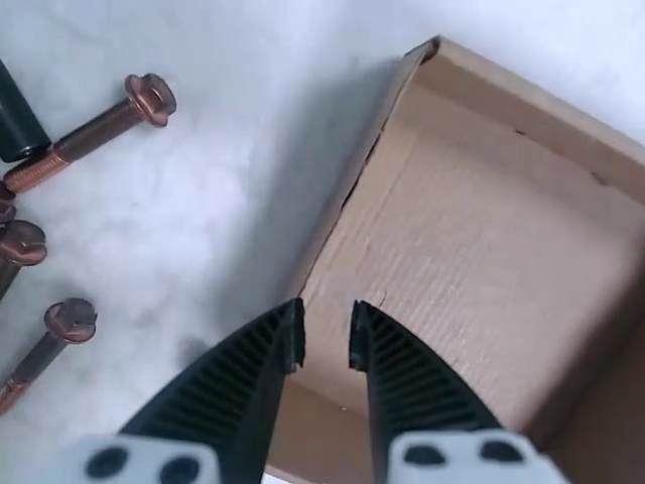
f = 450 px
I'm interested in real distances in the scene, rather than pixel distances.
* **the spot at [521, 357] / the spot at [382, 180] distance:** 10 centimeters
* **the cardboard box at pixel [484, 232] depth from viewpoint:** 19 centimeters
* **straight-line distance the spot at [145, 332] to the cardboard box at pixel [484, 232]:** 15 centimeters
